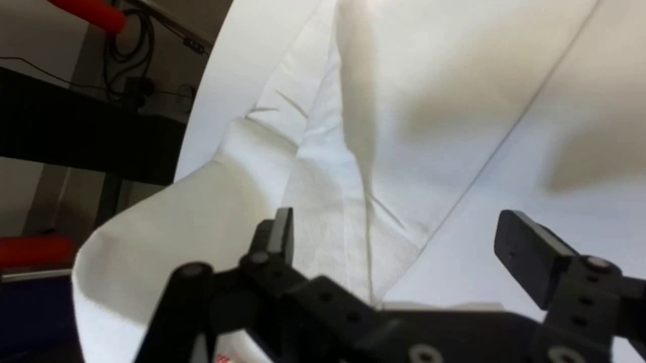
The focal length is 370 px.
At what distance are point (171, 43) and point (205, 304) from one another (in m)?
1.48

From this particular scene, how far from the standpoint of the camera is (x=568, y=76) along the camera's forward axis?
0.18 m

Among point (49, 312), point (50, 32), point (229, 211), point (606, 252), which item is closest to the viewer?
point (606, 252)

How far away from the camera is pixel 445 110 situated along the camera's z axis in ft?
0.67

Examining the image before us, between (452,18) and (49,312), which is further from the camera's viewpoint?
(49,312)

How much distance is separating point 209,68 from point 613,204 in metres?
0.26

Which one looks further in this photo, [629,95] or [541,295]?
[629,95]

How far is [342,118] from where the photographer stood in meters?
0.23

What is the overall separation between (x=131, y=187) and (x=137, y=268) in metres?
1.42

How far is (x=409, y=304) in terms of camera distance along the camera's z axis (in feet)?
0.66

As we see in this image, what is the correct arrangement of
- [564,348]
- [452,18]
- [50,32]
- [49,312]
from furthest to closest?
1. [50,32]
2. [49,312]
3. [452,18]
4. [564,348]

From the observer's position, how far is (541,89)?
0.19m

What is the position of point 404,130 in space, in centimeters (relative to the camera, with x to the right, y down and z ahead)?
(4.7, -2.9, 21.4)

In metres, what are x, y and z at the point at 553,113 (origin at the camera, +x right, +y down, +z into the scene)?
(0.114, -0.034, 0.183)

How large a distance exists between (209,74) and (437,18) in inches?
6.46

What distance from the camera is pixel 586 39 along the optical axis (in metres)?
0.18

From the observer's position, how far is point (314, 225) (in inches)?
8.87

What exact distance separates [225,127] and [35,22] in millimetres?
1852

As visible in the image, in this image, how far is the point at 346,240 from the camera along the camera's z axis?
0.22 metres

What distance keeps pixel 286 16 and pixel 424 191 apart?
0.15 meters

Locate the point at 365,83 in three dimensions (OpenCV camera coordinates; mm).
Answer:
(26, -60, 226)

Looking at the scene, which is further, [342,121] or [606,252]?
[342,121]

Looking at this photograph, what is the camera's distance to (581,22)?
0.18 meters
